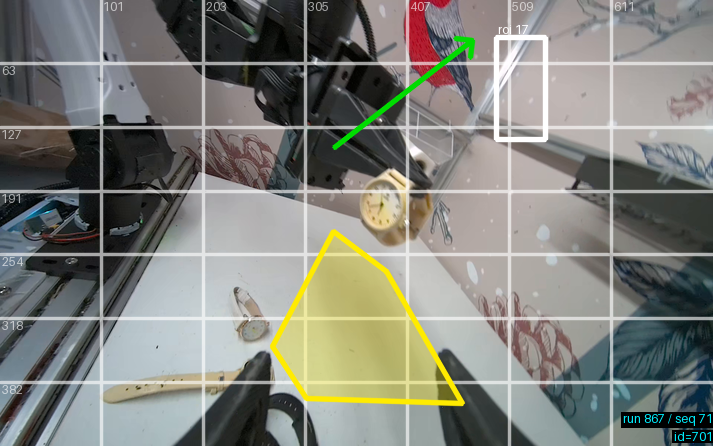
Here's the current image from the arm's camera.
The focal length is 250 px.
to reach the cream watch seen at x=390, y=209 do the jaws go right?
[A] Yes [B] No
A
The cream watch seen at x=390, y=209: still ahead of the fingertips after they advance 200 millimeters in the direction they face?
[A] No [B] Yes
A
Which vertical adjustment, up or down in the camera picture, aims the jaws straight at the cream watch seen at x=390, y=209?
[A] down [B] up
B
